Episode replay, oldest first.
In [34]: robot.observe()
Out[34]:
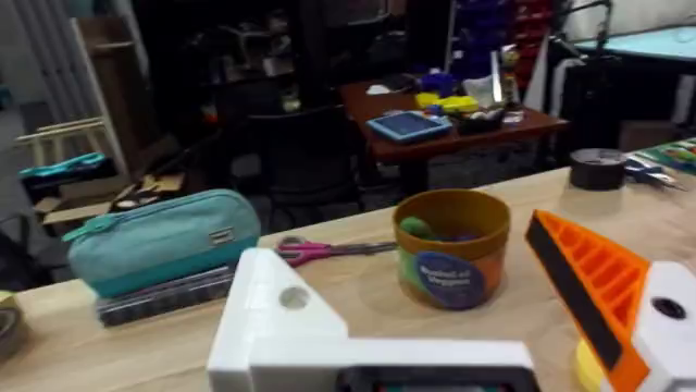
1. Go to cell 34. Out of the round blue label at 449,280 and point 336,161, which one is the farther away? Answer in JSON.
{"value": "point 336,161"}
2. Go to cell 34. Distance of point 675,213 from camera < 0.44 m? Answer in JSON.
{"value": false}
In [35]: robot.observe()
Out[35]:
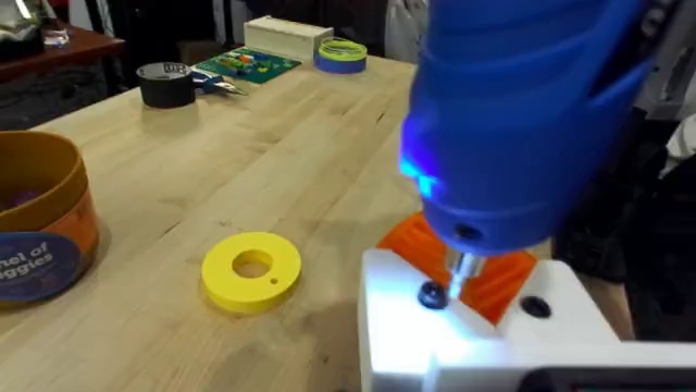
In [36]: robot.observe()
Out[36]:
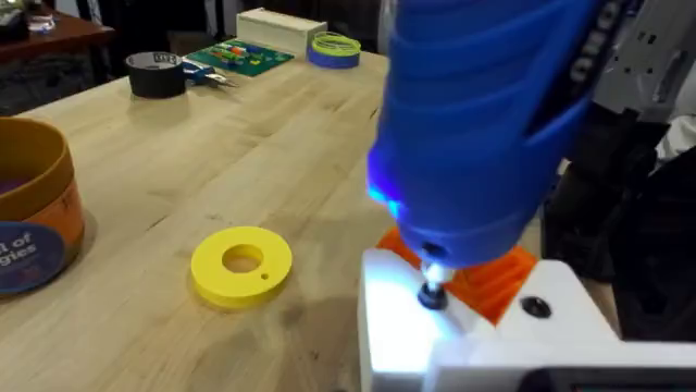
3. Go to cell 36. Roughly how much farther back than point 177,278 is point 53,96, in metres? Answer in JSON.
{"value_m": 2.31}
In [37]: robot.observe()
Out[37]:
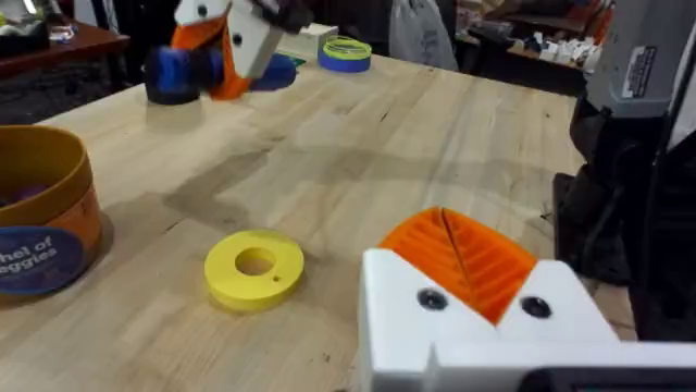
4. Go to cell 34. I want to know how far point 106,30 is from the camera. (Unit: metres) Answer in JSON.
{"value_m": 3.31}
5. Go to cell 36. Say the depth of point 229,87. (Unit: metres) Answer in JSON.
{"value_m": 0.71}
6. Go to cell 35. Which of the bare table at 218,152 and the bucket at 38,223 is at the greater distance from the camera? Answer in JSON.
{"value": "bare table"}
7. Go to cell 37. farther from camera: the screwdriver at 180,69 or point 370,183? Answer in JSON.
{"value": "point 370,183"}
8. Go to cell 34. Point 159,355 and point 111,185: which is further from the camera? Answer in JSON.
{"value": "point 111,185"}
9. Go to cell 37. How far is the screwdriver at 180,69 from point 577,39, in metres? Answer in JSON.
{"value_m": 1.95}
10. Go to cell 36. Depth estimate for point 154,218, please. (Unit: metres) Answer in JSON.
{"value_m": 0.41}
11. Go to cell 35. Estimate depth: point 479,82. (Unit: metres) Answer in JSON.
{"value_m": 0.10}
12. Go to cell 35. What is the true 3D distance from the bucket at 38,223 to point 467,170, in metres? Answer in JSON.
{"value_m": 0.32}
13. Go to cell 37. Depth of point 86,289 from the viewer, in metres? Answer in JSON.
{"value_m": 0.34}
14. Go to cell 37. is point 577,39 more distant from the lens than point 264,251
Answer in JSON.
{"value": true}
